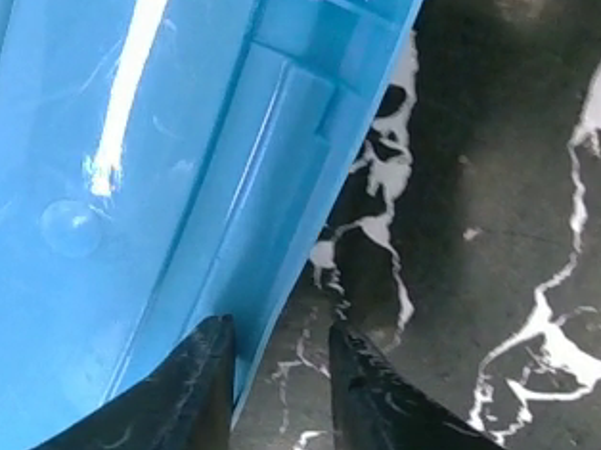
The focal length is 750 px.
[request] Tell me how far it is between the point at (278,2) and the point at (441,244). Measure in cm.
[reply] My estimate is 5.5cm.
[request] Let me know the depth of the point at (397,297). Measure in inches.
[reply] Roughly 5.9in from the viewpoint.
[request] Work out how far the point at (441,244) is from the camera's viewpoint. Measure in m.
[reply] Looks like 0.145m.
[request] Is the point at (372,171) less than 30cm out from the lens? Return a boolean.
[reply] True
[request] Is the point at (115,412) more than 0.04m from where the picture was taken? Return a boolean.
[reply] True
